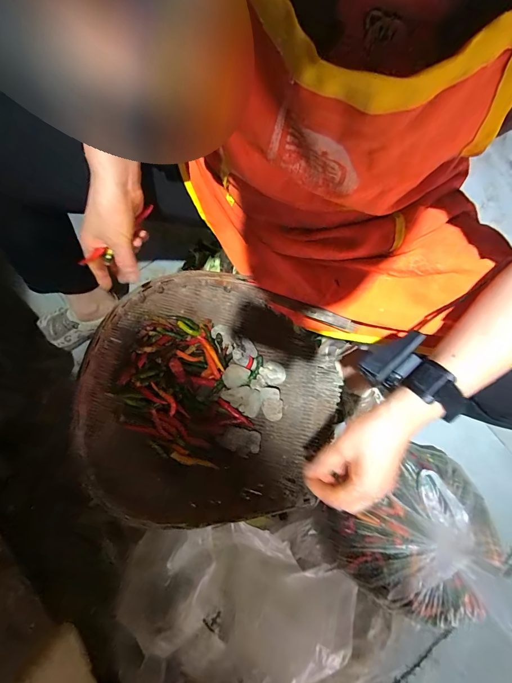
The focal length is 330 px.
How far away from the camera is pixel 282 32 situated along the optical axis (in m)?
0.168

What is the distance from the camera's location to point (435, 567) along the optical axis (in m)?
0.572

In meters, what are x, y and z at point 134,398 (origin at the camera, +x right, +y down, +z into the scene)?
(-0.168, 0.079, 0.462)

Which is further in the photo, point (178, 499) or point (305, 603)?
point (305, 603)

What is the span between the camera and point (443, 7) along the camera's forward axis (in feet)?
0.530

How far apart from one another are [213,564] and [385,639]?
403 millimetres

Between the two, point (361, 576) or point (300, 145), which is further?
point (361, 576)

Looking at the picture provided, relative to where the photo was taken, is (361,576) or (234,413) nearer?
(234,413)

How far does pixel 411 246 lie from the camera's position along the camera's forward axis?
396 millimetres

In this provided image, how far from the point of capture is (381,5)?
16.8 centimetres

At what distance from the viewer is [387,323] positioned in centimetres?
41.2

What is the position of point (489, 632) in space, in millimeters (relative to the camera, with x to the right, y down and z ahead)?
(481, 600, 685)

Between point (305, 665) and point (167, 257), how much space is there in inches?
31.33

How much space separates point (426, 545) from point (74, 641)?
606mm

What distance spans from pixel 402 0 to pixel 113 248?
13.05 inches

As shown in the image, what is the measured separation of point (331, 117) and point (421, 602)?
2.481ft

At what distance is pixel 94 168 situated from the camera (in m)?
0.343

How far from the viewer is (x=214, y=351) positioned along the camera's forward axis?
488 millimetres

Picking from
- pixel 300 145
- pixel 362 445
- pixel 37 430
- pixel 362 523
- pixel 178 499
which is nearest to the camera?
pixel 300 145

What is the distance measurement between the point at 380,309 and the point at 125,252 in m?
0.318

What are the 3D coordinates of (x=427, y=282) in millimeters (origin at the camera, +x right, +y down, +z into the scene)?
(204, -70, 395)

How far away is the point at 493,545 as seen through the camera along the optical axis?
622 millimetres

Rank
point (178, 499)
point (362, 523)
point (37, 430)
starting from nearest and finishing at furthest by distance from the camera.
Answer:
point (178, 499), point (362, 523), point (37, 430)
